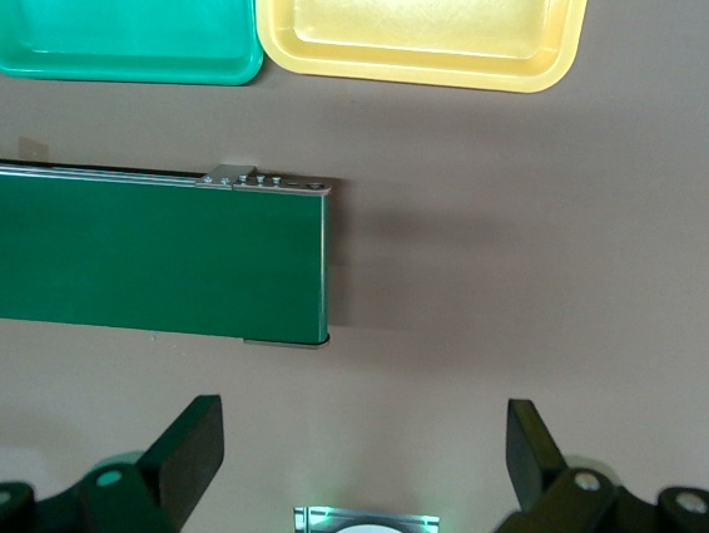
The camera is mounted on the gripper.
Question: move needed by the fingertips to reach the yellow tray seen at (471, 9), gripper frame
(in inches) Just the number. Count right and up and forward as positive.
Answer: (+2.9, +8.7, +10.8)

